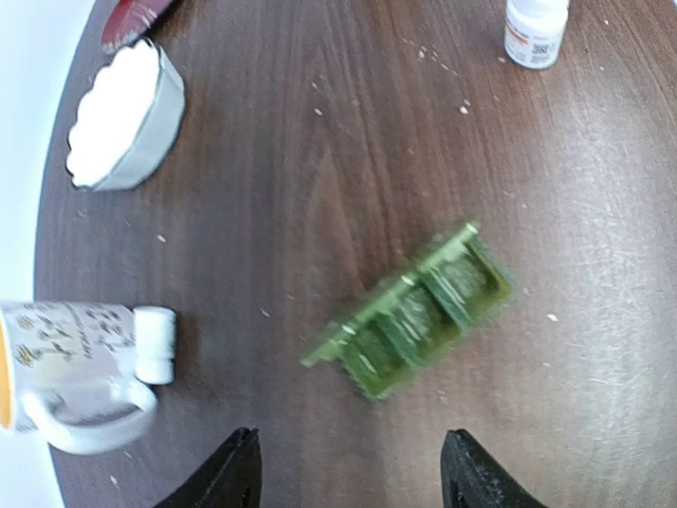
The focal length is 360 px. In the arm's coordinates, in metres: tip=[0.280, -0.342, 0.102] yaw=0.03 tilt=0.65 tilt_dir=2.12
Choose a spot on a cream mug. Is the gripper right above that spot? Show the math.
Cream mug: pixel (69, 385)
Spot straight below the gripper: (413, 385)
Offset right in the image ≈ -0.189 m
Offset up in the image ≈ -0.013 m
Image right, in the arm's axes = (cos(yaw), sin(yaw)) = (cos(0.03), sin(0.03)) = (1.000, 0.030)
Image up, in the arm's axes = (-sin(yaw), cos(yaw)) = (-0.030, 1.000)
Move = offset right × image right + offset up × image up = -0.189 × (1.000, 0.030) + (-0.013) × (-0.030, 1.000) = (-0.189, -0.019) m
Goal = tip + move = (0.280, -0.342) + (-0.189, -0.019) = (0.091, -0.361) m
Length of the move = √((-0.189)² + (-0.019)²) = 0.190 m
Lined up (within 0.02 m)? 0.190 ≥ 0.02, so no
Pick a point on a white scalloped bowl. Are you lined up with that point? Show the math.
White scalloped bowl: pixel (123, 132)
Spot straight below the gripper: (413, 385)
Offset right in the image ≈ -0.196 m
Offset up in the image ≈ 0.166 m
Image right, in the arm's axes = (cos(yaw), sin(yaw)) = (cos(0.03), sin(0.03)) = (1.000, 0.030)
Image up, in the arm's axes = (-sin(yaw), cos(yaw)) = (-0.030, 1.000)
Move = offset right × image right + offset up × image up = -0.196 × (1.000, 0.030) + 0.166 × (-0.030, 1.000) = (-0.201, 0.160) m
Goal = tip + move = (0.280, -0.342) + (-0.201, 0.160) = (0.079, -0.182) m
Length of the move = √((-0.201)² + 0.160²) = 0.257 m
Lined up (within 0.02 m)? 0.257 ≥ 0.02, so no
